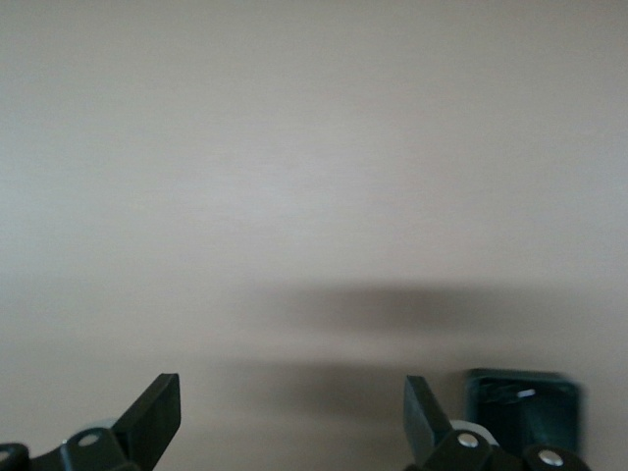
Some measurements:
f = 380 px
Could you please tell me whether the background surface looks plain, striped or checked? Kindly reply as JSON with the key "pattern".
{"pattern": "plain"}
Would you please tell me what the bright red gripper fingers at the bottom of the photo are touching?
The fingers are black, not red.
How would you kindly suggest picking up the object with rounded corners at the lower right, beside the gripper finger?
Gently, by its opposite sides, please.
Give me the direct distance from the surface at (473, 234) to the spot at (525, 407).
0.114 m
